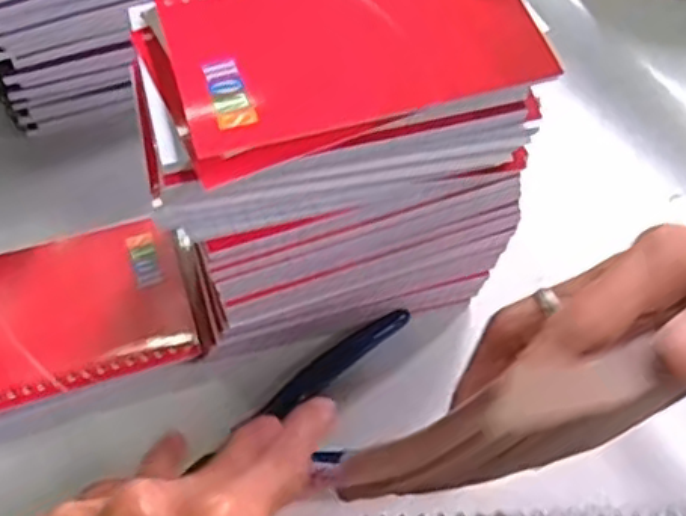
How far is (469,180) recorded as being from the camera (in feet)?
1.068

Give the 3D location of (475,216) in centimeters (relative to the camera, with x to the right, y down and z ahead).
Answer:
(5.5, -1.7, 35.4)

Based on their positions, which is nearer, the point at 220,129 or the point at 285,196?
the point at 220,129

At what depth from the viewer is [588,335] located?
253 millimetres

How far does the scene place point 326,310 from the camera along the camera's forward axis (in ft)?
1.215

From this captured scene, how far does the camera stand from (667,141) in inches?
17.83

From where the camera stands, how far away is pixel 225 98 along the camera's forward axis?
11.23 inches

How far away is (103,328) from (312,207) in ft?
0.443

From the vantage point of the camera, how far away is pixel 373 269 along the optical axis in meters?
0.356

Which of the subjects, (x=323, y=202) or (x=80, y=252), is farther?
(x=80, y=252)

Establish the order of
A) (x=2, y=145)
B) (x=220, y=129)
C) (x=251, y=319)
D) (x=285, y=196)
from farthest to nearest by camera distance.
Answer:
1. (x=2, y=145)
2. (x=251, y=319)
3. (x=285, y=196)
4. (x=220, y=129)

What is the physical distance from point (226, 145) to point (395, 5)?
86mm

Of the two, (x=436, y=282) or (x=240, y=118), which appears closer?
(x=240, y=118)

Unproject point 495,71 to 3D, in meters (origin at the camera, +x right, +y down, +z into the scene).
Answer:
(0.053, -0.065, 0.294)

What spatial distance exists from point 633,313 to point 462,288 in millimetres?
140

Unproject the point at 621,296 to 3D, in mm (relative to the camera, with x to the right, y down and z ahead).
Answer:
(85, 12, 260)

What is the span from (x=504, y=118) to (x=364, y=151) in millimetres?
52

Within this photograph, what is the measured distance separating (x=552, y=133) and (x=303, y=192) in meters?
0.214

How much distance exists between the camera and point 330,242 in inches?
13.06

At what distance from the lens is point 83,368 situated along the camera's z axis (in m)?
0.378

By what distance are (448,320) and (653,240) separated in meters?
0.149

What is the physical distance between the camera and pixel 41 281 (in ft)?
1.325

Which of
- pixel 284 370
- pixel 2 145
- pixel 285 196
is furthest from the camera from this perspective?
pixel 2 145
